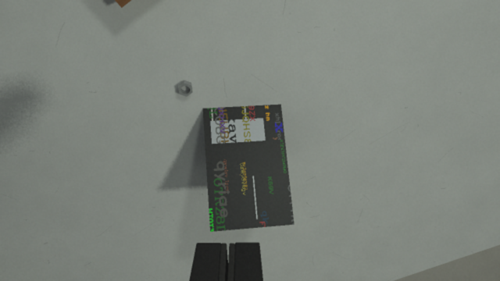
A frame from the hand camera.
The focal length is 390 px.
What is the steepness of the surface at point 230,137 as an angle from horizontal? about 50°
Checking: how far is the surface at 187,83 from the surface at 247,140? about 6 cm
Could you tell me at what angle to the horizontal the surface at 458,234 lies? about 0°
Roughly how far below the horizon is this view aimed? about 54°
